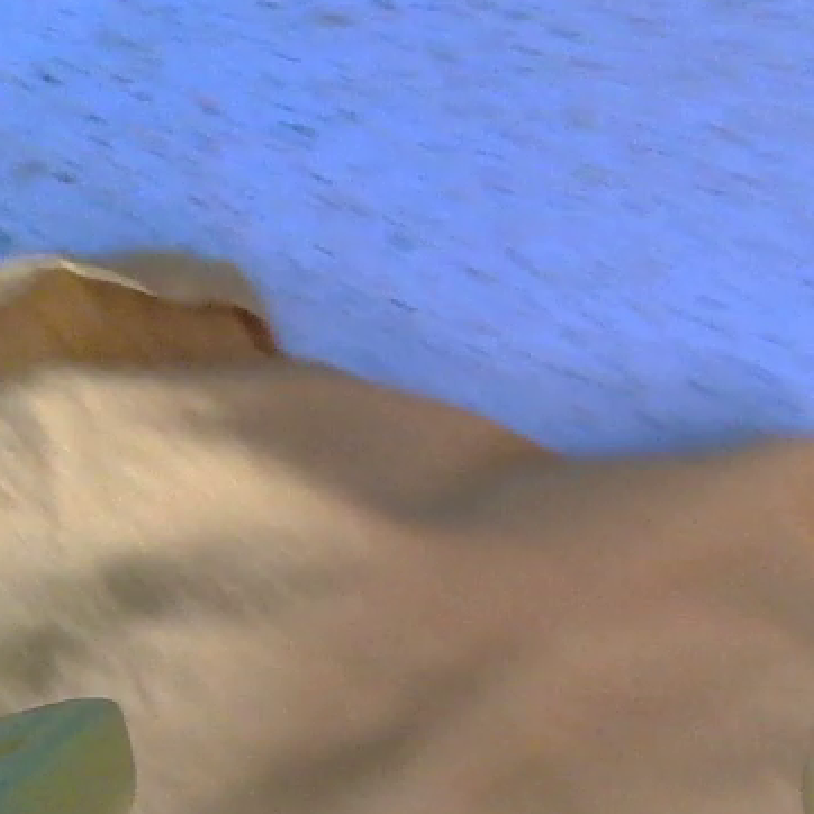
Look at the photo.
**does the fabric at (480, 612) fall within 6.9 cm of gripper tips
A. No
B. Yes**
A.

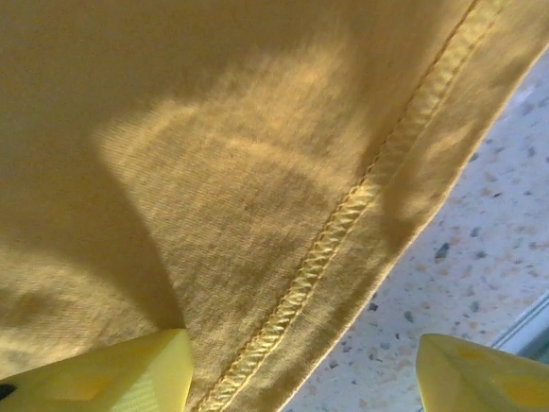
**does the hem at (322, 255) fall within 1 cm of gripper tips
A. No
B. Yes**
A.

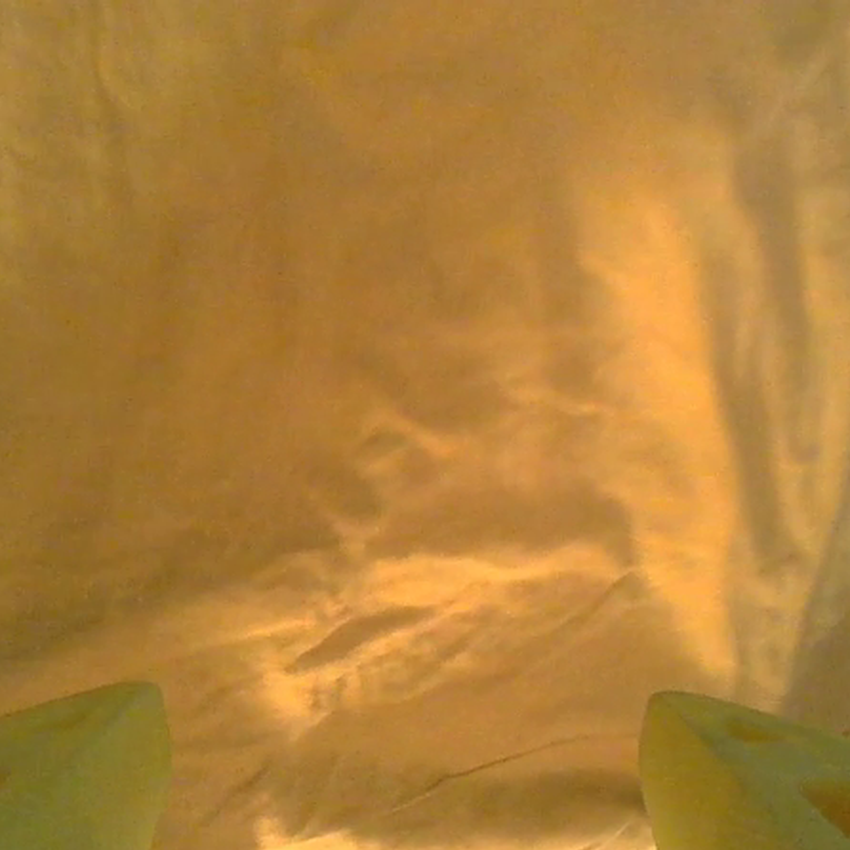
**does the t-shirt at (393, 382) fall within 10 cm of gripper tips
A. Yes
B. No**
B.

